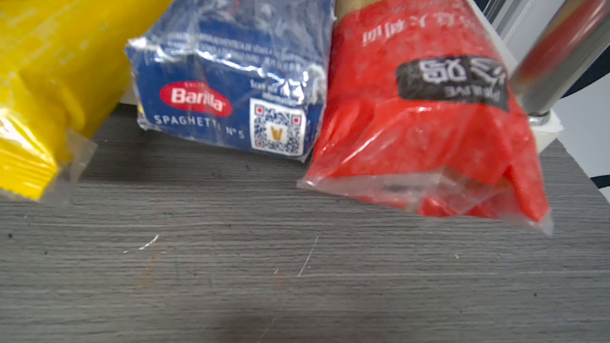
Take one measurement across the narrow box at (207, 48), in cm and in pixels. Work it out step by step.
Actual size ≈ 6.4 cm
Edges: (129, 41), (329, 61)
Apparent size = sqrt((329 - 129)^2 + (61 - 41)^2) = 201 px
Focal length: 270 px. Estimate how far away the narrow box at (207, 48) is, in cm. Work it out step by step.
Depth = focal length * actual size / apparent size = 270 * 6.4 / 201 = 8.6 cm
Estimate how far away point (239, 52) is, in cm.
8.6
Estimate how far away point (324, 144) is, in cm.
9.3
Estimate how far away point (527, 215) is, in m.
0.08
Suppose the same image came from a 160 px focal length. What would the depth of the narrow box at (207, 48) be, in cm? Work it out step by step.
Depth = focal length * actual size / apparent size = 160 * 6.4 / 201 = 5.1 cm
